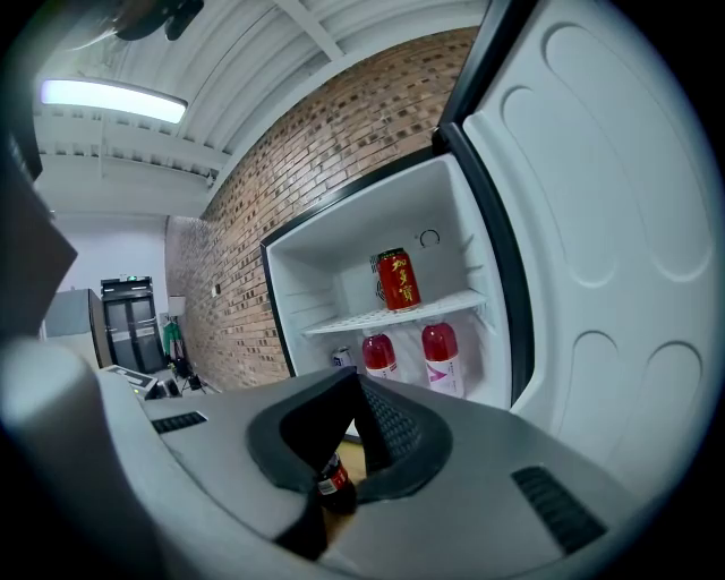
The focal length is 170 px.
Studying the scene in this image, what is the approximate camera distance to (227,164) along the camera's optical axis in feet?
3.72

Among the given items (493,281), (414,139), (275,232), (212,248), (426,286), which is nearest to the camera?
(493,281)

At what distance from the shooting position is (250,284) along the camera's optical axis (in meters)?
1.08

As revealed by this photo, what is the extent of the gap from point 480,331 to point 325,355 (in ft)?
1.16

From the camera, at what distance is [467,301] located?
22.9cm

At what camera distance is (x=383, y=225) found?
0.37 m

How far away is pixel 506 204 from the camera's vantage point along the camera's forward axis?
10.4cm

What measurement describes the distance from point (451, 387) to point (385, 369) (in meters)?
0.13

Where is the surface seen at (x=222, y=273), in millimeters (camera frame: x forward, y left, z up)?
(1308, 1285, 123)

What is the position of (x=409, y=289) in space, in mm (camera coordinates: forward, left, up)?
(299, -83, -4)

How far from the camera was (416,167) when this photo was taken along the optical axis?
0.20 m

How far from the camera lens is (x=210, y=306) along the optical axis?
1570mm

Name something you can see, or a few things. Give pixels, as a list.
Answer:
- bottle (332, 482)

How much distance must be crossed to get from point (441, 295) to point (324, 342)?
0.31 meters

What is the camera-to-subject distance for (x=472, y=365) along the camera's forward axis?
13.22 inches

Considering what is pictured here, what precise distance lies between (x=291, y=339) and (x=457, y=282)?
381 millimetres

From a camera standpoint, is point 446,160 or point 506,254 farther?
point 446,160

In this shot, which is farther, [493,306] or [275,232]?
[275,232]
